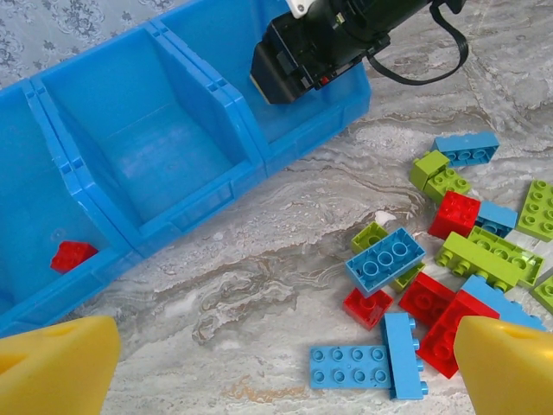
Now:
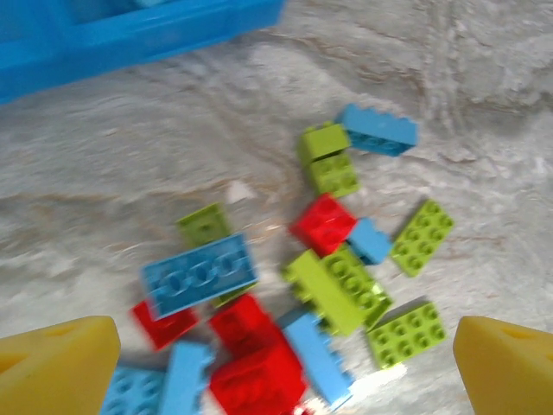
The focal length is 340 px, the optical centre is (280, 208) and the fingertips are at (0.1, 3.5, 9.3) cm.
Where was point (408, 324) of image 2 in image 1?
out of view
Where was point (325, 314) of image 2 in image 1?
[488, 273]
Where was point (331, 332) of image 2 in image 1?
[500, 288]
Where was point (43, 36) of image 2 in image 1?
[256, 154]
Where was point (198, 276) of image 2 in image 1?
[383, 260]
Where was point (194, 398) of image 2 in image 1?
[415, 351]
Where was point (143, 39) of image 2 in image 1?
[299, 143]
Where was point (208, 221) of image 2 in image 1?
[373, 235]
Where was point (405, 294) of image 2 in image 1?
out of view
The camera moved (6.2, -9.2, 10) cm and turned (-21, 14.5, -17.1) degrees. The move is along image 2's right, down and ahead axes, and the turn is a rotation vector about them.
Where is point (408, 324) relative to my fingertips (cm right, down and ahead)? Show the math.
Same point in image 1: out of view, so can't triangulate
Depth by eye ≈ 26.5 cm
Right of the camera ≈ 10.0 cm
Down from the camera ≈ 9.2 cm
Offset = (right, down, depth) − fingertips = (10.0, 9.2, 26.5) − (0.1, 3.5, 9.3) = (9.9, 5.7, 17.2) cm
If I closed now, would that point be between the fingertips? no
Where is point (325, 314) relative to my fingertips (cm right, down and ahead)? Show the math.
Same point in image 1: (488, 273)
Lens distortion: small
With the camera's turn undone = (488, 273) rotated by (21, -14.5, 17.1) degrees = (374, 187)
Parallax in y = 187 − 314 = -127 px
Pixels from centre = 187 − 208 = -21 px
Depth = (focal length × move down − pixels from centre × move ahead) / parallax = (340 × (-9.2) − (-21) × 10) / (-127) = (-3128 − (-210)) / (-127) = -2918 / (-127) = 23.0 cm
Right of the camera = (x − centre x) × depth / focal length = (325 − 280) × 23.0 / 340 = 3.0 cm
Down from the camera = (y − centre y) × depth / focal length = (314 − 208) × 23.0 / 340 = 7.2 cm
Offset = (right, down, depth) − fingertips = (3.0, 7.2, 23.0) − (0.1, 3.5, 9.3) = (2.9, 3.7, 13.7) cm
If I closed now, would that point be between the fingertips? no
